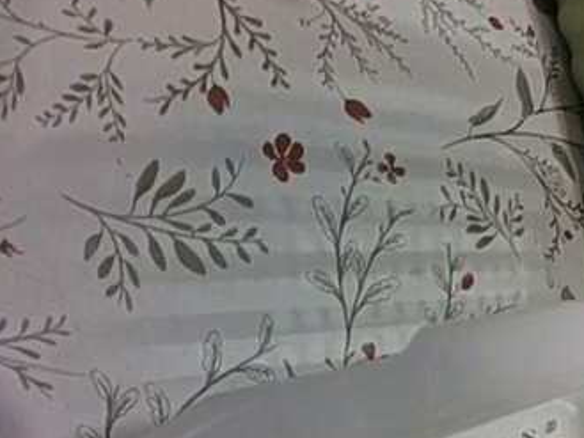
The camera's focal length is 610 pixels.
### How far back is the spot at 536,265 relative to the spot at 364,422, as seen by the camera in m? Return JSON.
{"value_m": 0.171}

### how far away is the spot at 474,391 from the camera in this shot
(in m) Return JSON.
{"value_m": 0.095}

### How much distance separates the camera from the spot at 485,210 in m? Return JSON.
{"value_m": 0.252}

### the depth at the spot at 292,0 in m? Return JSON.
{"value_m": 0.232}

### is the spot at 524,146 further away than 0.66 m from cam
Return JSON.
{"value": false}

